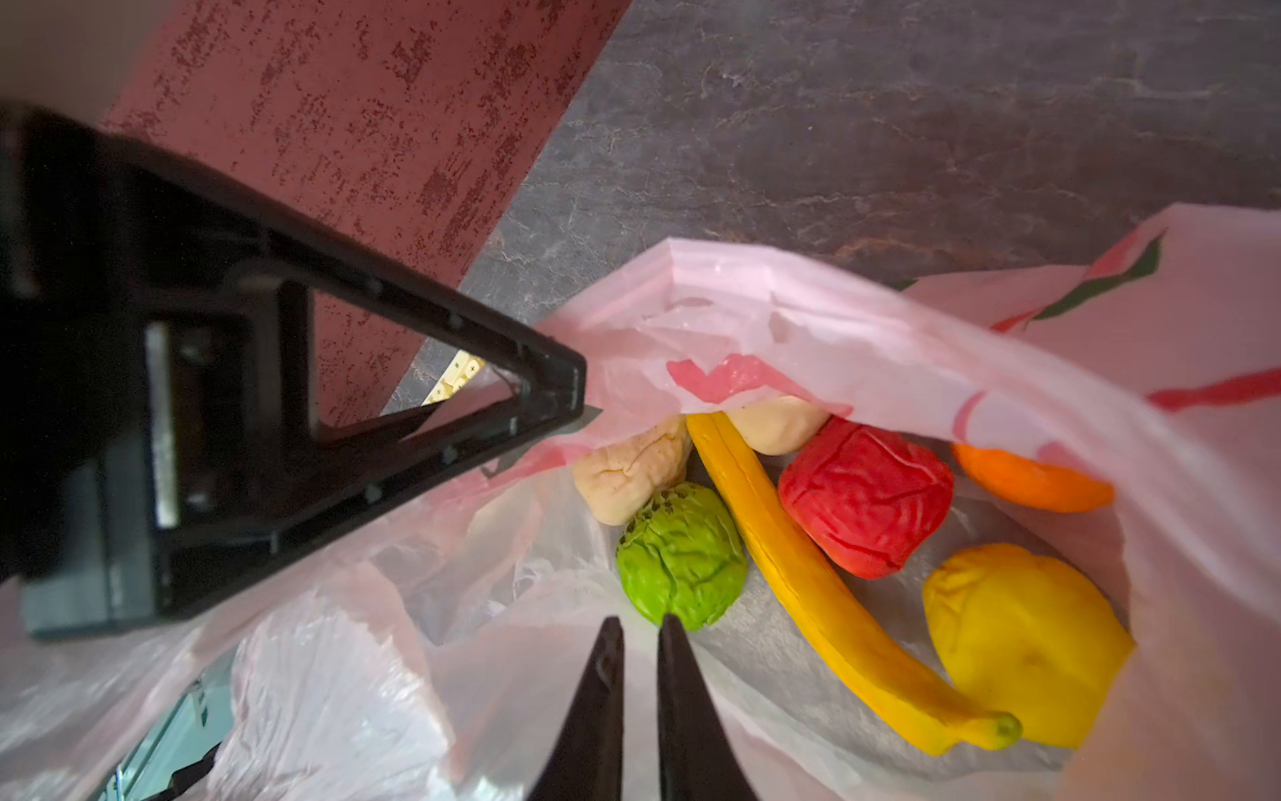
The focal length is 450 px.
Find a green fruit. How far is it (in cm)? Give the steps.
Pixel: (678, 555)
Opposite edges: (622, 583), (738, 535)
Apparent size = √((738 - 622)² + (583 - 535)²) = 126 px
Actual size ≈ 6.6 cm
Depth = focal length × actual size / apparent size = 450 × 6.6 / 126 = 23.6 cm
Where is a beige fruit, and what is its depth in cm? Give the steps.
Pixel: (620, 474)
Opposite edges: (584, 498), (690, 452)
Apparent size = √((690 - 584)² + (498 - 452)²) = 116 px
Actual size ≈ 6.7 cm
Depth = focal length × actual size / apparent size = 450 × 6.7 / 116 = 26.0 cm
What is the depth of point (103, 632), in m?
0.065
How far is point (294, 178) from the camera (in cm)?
36.9
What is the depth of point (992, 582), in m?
0.171
